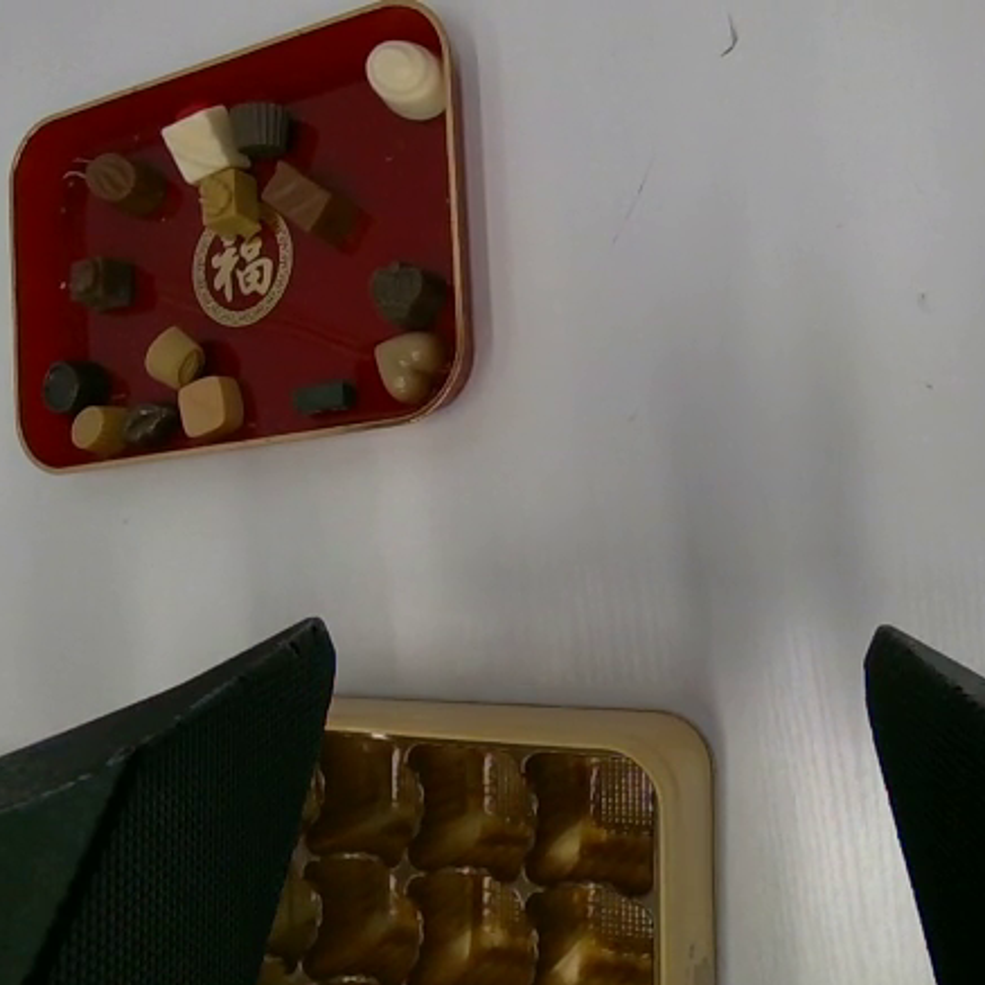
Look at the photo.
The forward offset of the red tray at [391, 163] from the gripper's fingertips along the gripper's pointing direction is 27 centimeters.
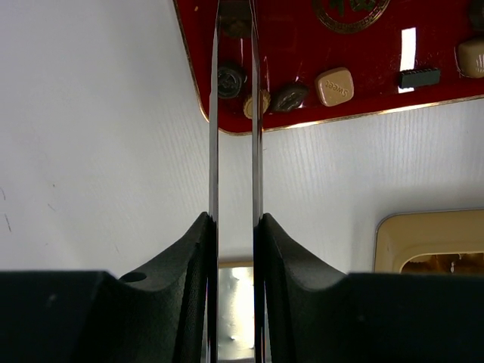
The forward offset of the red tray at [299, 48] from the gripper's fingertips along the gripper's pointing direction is 14 centimeters.
